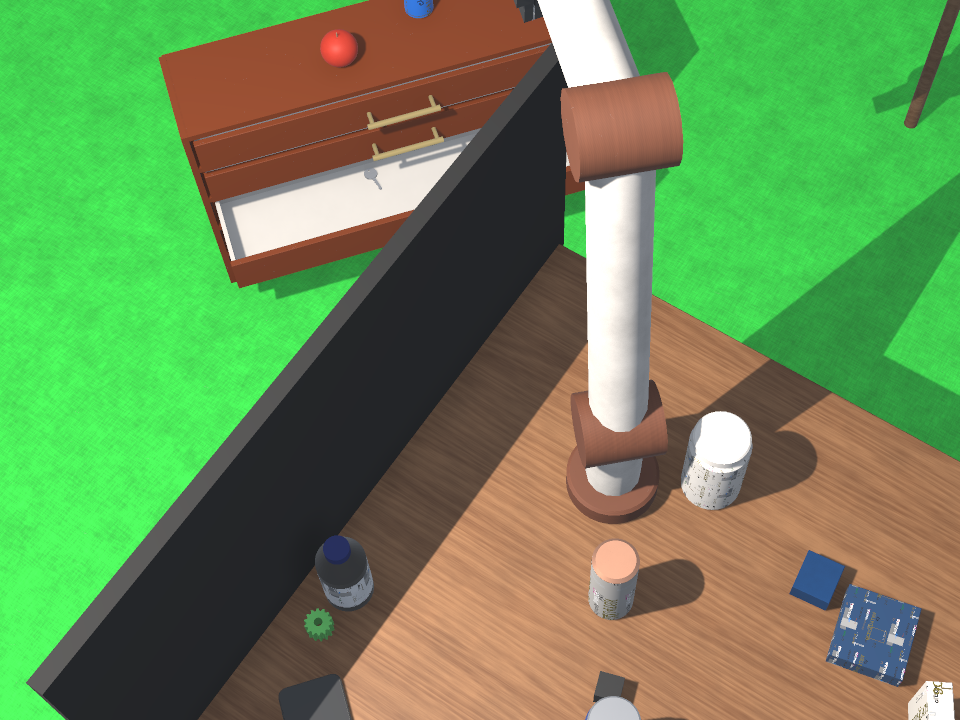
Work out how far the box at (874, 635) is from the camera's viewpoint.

The box at (874, 635) sits about 170cm away.

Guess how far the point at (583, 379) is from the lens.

Maybe 189cm.

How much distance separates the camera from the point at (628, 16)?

Around 334cm.

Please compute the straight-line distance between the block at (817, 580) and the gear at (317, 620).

It comes to 59cm.

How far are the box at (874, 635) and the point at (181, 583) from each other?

79cm or so.

